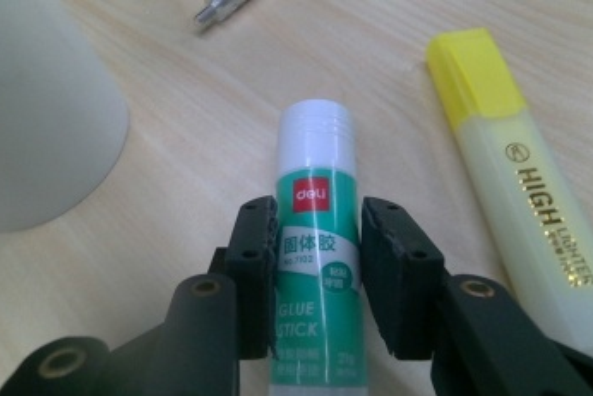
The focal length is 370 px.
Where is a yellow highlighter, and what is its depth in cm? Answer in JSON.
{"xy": [575, 299], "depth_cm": 9.7}
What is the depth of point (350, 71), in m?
0.155
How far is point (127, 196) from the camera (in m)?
0.141
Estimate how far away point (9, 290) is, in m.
0.129
